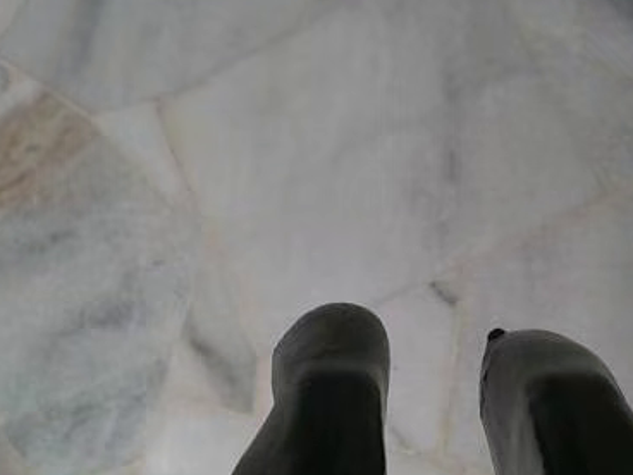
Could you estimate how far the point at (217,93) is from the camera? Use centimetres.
77.8 centimetres
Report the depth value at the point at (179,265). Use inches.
29.7 inches
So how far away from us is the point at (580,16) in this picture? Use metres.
0.680 metres
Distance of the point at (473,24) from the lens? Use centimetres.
70.9 centimetres
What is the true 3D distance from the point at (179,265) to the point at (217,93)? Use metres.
0.190 metres
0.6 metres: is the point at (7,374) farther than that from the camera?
Yes
